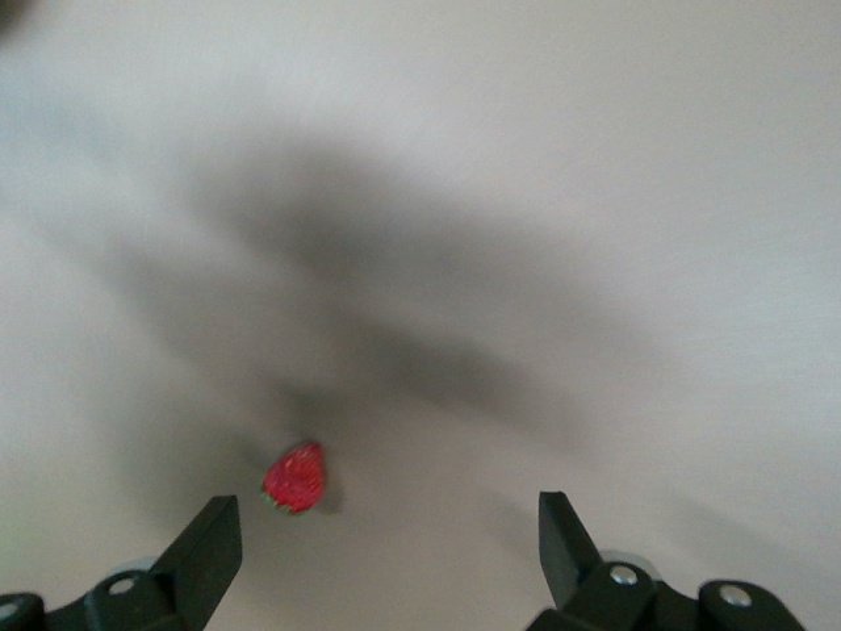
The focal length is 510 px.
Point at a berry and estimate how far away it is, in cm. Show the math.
Location: (296, 475)
Endpoints: (274, 504), (323, 454)
Span in pixels = sqrt((323 - 274)^2 + (504 - 454)^2) = 70 px
True span ≈ 3.6 cm
Distance = focal length * true span / span in pixels = 510 * 3.6 / 70 = 26.2 cm
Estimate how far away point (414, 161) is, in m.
0.251
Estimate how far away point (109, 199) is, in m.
0.327
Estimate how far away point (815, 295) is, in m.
0.197
